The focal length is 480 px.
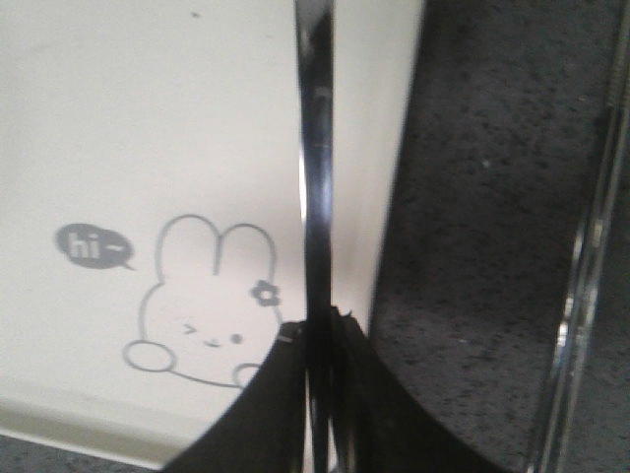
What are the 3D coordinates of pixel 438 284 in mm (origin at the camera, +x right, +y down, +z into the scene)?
(50, 23, 193)

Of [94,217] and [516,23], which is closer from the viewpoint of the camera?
[516,23]

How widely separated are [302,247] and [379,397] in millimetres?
117

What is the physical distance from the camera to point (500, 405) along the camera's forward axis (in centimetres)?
19.9

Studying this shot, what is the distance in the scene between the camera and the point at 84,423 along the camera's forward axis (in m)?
0.214

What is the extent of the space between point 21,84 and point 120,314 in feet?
0.325

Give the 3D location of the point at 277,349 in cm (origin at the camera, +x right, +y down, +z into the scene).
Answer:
(-0.7, 2.5, 9.6)

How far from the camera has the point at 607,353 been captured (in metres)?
0.192

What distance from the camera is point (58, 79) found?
18.9 cm

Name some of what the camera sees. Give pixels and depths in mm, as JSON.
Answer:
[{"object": "thin shiny utensil", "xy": [318, 159], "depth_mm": 110}]

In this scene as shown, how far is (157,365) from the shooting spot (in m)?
0.207

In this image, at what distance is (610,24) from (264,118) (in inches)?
5.04

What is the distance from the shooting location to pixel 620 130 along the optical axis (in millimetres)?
178

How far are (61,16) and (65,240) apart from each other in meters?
0.087

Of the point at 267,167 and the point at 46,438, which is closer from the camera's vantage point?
the point at 267,167

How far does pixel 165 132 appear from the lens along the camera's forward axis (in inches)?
7.45

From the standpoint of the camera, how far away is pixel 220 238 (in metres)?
0.195
